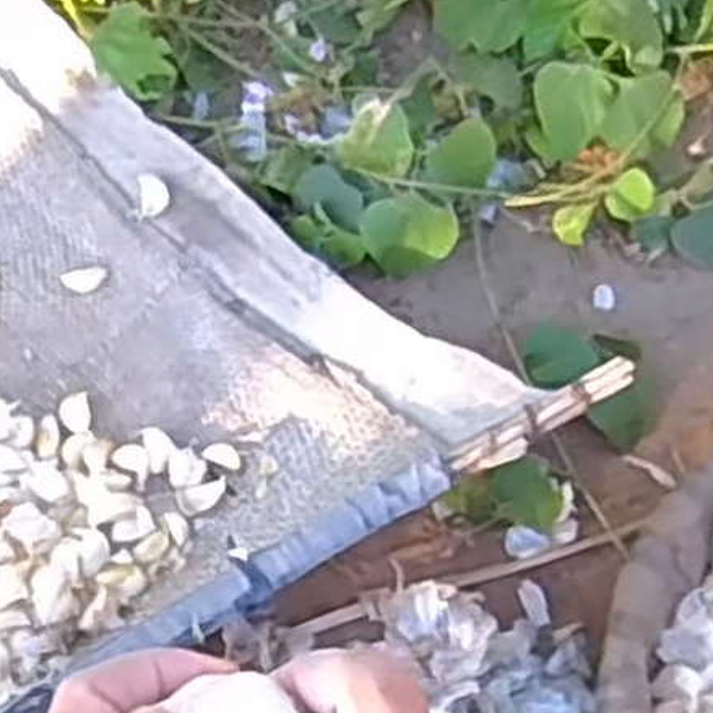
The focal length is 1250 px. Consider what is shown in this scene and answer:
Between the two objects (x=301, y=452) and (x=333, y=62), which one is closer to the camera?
(x=301, y=452)

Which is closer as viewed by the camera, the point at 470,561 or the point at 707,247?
the point at 470,561

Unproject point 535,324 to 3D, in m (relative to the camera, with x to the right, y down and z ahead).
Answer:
(0.127, -0.024, 0.930)

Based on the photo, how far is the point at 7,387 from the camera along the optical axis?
87.7cm

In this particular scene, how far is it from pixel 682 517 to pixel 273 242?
1.096 feet

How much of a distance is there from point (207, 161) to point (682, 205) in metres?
0.365

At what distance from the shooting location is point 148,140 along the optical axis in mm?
944

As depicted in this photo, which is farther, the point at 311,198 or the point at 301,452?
the point at 311,198

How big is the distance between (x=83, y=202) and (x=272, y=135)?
0.530 feet

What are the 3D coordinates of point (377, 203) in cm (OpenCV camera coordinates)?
(1.4, -11.2, 92.2)

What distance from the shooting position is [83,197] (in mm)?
937

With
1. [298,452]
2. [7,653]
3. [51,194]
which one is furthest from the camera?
[51,194]

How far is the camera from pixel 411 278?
978 millimetres

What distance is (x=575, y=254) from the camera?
0.993m

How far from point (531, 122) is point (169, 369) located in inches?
13.14

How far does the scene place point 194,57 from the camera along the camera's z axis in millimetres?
994

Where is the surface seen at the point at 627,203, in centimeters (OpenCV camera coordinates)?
(19.6, -11.2, 95.0)

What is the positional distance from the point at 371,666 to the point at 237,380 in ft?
1.915

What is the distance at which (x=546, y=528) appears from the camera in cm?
87.8

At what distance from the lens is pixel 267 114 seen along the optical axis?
99.1cm

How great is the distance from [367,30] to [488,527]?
1.355 ft

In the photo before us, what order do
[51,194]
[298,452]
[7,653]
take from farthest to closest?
[51,194]
[298,452]
[7,653]

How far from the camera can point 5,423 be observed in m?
0.841
